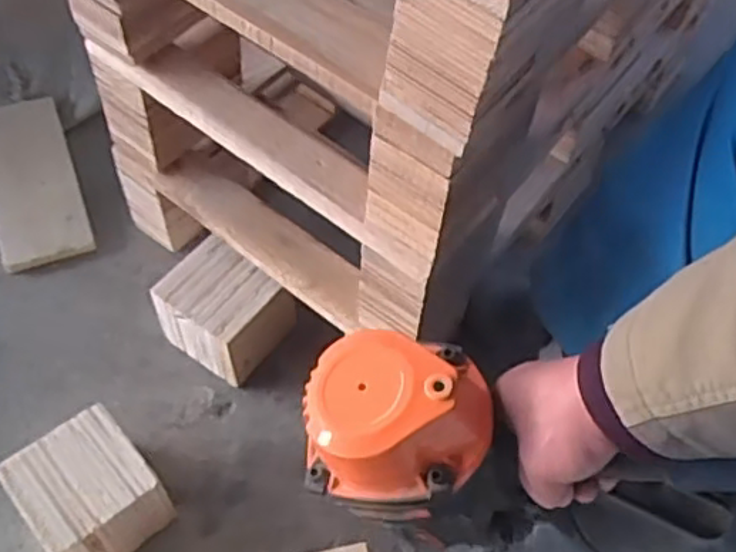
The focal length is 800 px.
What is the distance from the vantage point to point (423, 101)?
0.44 metres

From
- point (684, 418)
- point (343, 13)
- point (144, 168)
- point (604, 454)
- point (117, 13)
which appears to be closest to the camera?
point (684, 418)

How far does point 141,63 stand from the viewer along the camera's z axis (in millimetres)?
639

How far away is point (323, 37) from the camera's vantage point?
1.623 ft

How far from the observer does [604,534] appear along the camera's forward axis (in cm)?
55.0

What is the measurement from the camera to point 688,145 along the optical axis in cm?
53.1

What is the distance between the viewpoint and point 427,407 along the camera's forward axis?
45.5 centimetres

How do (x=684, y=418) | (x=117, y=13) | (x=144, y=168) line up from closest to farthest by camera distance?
(x=684, y=418) → (x=117, y=13) → (x=144, y=168)

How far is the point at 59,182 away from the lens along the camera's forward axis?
89.5cm

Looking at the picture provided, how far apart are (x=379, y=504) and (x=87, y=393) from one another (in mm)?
401

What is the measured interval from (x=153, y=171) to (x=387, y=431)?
16.24 inches

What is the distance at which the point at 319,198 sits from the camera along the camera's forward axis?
0.60 metres

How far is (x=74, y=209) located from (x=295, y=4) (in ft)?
1.56

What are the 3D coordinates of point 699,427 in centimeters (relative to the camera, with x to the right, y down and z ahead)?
(16.8, 7.7, 39.5)

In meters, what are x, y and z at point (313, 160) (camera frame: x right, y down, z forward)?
(-0.041, -0.089, 0.612)

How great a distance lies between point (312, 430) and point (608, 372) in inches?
6.84

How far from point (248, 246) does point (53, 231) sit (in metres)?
0.26

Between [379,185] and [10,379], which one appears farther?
[10,379]

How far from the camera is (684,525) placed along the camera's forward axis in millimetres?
528

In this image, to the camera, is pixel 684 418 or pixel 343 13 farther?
pixel 343 13

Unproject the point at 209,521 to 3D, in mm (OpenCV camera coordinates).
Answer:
(-138, 215, 719)

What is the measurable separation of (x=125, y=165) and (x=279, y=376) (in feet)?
0.83
